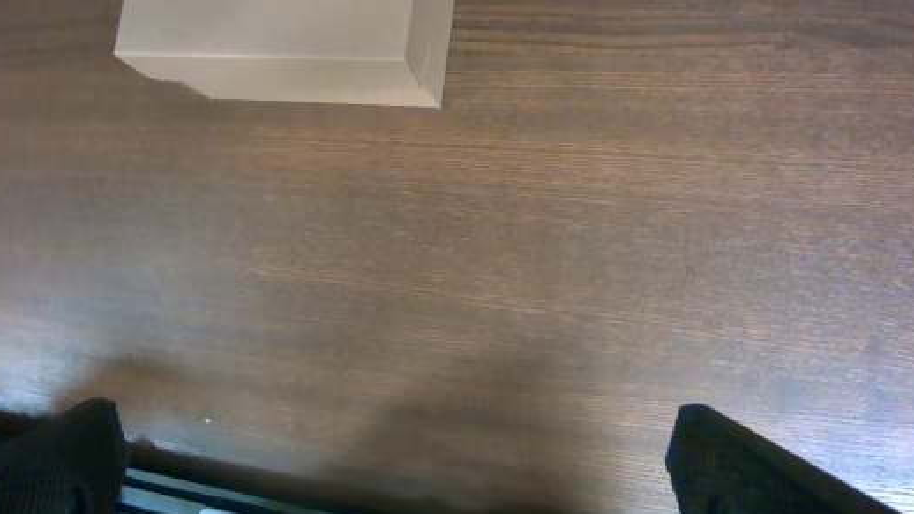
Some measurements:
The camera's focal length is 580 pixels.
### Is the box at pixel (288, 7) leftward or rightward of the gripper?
Left, no doubt.

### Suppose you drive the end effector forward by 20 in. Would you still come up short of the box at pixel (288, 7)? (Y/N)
N.

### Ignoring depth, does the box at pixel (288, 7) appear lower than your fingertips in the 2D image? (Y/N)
N.

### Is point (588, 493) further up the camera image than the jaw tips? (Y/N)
N.

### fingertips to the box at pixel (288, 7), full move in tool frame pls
The gripper should go 2.6 in to the left, 1.7 in up and 11.0 in forward.

